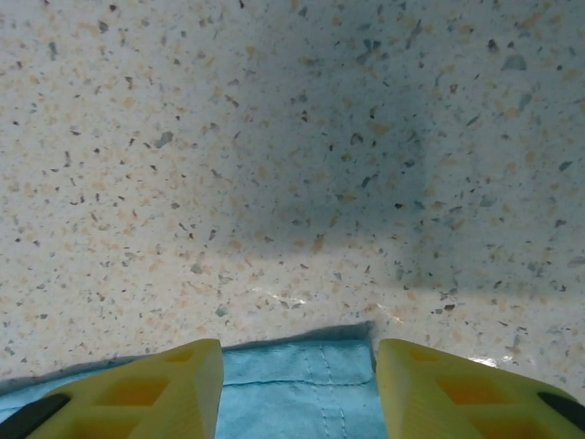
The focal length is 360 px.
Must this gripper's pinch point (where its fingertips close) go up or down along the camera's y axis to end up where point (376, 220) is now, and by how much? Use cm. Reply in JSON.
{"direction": "up", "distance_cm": 3.5}

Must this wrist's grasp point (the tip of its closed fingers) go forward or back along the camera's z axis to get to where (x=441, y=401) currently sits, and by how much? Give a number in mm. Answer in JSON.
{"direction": "back", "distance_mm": 33}

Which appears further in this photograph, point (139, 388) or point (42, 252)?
point (42, 252)

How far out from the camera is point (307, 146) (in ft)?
0.344

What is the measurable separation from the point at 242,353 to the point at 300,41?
101 mm

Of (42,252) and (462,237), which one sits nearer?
(462,237)

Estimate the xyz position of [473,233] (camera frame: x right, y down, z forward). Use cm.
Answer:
(5.1, 0.3, 10.1)

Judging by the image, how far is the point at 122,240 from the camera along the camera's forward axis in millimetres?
126

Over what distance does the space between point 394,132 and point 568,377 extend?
0.292 ft

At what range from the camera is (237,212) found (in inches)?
4.51

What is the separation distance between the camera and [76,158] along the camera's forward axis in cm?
12.2

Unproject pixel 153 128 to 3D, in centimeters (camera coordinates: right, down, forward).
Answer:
(-4.5, -3.0, 11.4)

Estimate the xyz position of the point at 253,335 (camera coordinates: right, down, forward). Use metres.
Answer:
(-0.014, 0.039, 0.124)

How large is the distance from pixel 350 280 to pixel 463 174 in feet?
0.147

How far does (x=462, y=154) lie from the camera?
0.097m

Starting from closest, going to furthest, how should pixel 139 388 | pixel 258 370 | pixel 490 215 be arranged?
1. pixel 139 388
2. pixel 490 215
3. pixel 258 370

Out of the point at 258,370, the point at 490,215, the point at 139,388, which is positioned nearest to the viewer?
the point at 139,388

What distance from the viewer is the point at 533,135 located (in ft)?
0.302

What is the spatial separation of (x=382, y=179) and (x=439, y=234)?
23mm

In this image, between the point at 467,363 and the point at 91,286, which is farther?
the point at 91,286

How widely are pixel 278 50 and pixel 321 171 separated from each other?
36 mm

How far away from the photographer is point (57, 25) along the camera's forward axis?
112 mm

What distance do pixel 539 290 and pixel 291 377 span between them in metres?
0.082

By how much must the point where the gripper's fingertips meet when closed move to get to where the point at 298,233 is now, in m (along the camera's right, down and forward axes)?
(0.000, -0.031, 0.019)

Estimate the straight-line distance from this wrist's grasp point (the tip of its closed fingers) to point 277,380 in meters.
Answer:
0.039

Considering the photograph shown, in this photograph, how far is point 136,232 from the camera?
12.4 cm

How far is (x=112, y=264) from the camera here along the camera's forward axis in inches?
5.10
